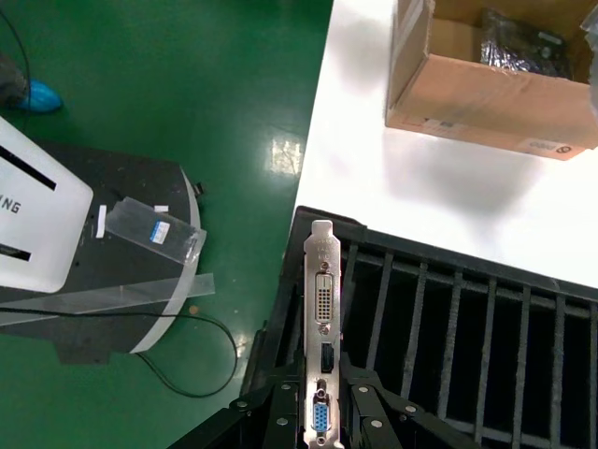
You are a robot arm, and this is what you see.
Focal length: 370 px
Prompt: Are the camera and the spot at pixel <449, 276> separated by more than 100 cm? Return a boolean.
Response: False

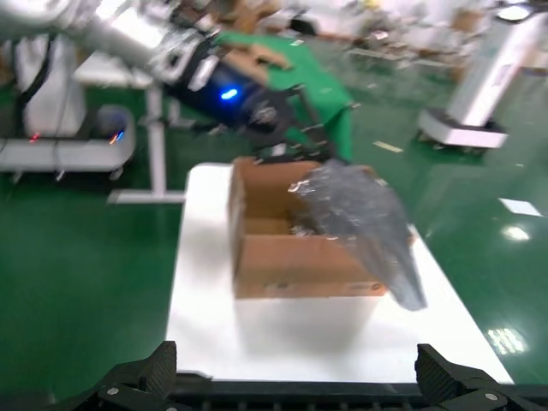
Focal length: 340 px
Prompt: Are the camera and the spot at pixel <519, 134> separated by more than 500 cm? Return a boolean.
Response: False

